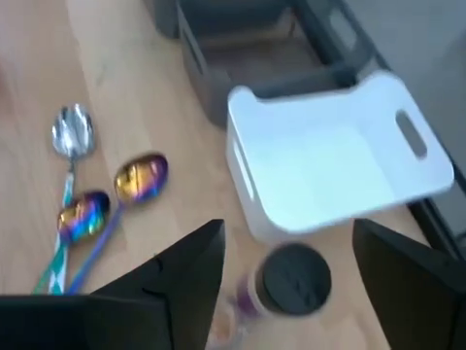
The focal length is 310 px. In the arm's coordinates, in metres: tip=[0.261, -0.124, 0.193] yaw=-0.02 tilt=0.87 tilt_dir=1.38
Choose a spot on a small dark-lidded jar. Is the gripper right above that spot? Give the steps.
Small dark-lidded jar: at (296, 278)
Where the gripper would land: (226, 299)
Error right in the image ≈ 0.029 m
Error up in the image ≈ 0.001 m
Image right, in the arm's axes = (cos(yaw), sin(yaw)) = (cos(-0.02), sin(-0.02)) = (1.000, -0.020)
Image up, in the arm's axes = (-sin(yaw), cos(yaw)) = (0.020, 1.000)
Move = error right × image right + error up × image up = 0.029 × (1.000, -0.020) + 0.001 × (0.020, 1.000) = (0.029, 0.000) m
New position = tip + move = (0.261, -0.124) + (0.029, 0.000) = (0.290, -0.124) m
Length of the move = √(0.029² + 0.000²) = 0.029 m
Lined up (within 0.02 m)? 0.029 ≥ 0.02, so no
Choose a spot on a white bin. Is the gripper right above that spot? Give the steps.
White bin: at (335, 155)
Where the gripper would land: (226, 299)
Error right in the image ≈ 0.117 m
Error up in the image ≈ 0.160 m
Image right, in the arm's axes = (cos(yaw), sin(yaw)) = (cos(-0.02), sin(-0.02)) = (1.000, -0.020)
Image up, in the arm's axes = (-sin(yaw), cos(yaw)) = (0.020, 1.000)
Move = error right × image right + error up × image up = 0.117 × (1.000, -0.020) + 0.160 × (0.020, 1.000) = (0.120, 0.158) m
New position = tip + move = (0.261, -0.124) + (0.120, 0.158) = (0.381, 0.034) m
Length of the move = √(0.120² + 0.158²) = 0.198 m
Lined up (within 0.02 m)? 0.198 ≥ 0.02, so no
